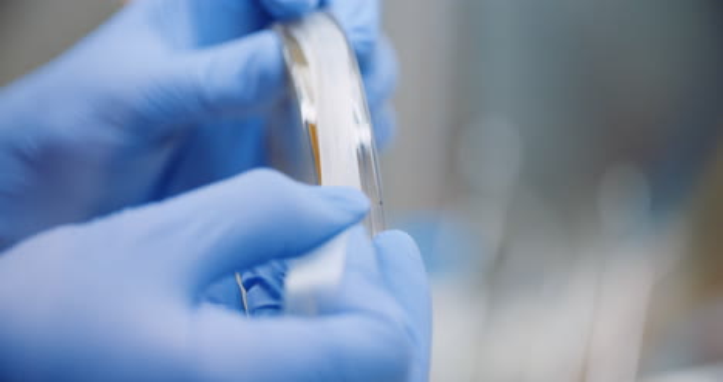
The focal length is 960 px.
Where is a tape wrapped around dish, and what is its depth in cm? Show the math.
Position in the image: (325, 146)
Edge pixels: (322, 13), (322, 306)
Size in pixels = 306 - 13 = 293 px
Real size ≈ 8.0 cm
Depth = focal length * real size / size in pixels = 960 * 8.0 / 293 = 26.2 cm
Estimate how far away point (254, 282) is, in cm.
25.8
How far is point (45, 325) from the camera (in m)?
0.204
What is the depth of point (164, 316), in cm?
20.5
